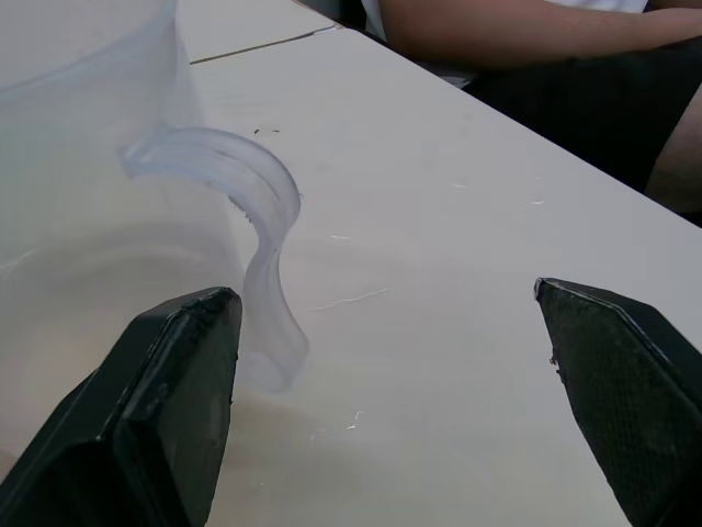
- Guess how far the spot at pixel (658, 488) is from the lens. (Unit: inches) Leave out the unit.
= 2.4
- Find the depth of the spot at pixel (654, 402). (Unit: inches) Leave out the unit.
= 2.5
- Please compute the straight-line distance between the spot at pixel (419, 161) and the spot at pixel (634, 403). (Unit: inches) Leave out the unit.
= 7.1
